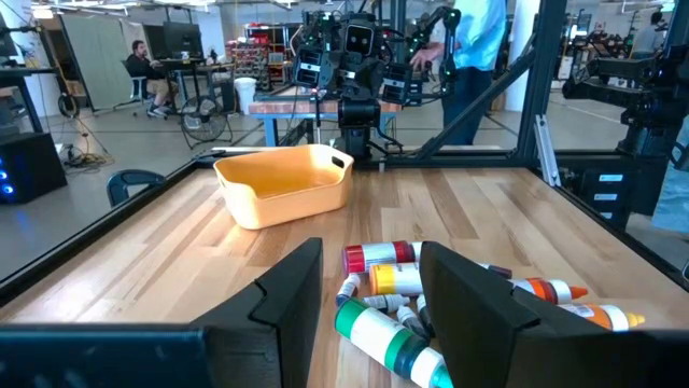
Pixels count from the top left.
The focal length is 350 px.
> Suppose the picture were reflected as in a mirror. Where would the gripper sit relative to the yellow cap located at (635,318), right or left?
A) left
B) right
B
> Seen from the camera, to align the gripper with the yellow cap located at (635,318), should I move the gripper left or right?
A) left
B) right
B
